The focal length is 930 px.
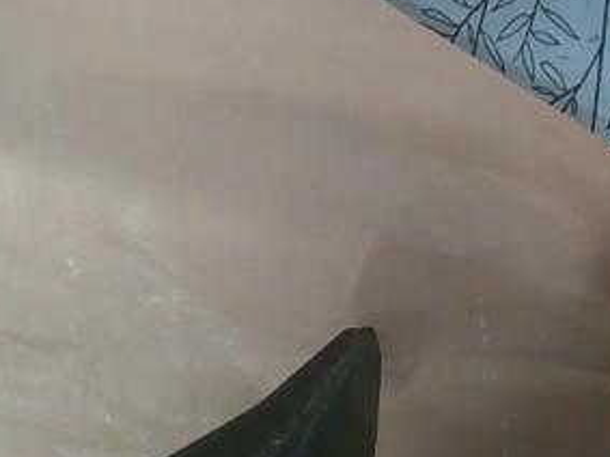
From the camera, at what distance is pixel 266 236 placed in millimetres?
161

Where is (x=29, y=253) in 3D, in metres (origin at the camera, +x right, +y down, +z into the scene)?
(-0.048, 0.004, 0.183)

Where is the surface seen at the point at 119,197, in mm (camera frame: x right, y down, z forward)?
(-31, -5, 172)

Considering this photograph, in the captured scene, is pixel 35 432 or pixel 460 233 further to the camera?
pixel 35 432

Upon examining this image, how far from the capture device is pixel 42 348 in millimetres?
186

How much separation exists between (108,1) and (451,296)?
7.9cm

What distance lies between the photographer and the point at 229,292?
166mm

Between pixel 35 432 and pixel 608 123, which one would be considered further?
pixel 35 432

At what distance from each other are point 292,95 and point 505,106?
3.6 centimetres

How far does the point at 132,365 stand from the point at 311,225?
45 millimetres

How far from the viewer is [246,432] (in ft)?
0.343

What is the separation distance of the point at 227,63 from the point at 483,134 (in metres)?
0.046

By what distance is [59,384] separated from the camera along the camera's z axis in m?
0.187

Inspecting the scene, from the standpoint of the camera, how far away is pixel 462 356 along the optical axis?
15.3 cm

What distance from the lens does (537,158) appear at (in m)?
0.139

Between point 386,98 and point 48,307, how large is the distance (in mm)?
76

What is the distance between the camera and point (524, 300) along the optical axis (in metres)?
0.145

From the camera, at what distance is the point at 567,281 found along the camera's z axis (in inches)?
5.52

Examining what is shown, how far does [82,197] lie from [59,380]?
36mm

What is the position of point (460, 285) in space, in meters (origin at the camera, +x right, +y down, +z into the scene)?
(0.025, 0.009, 0.148)
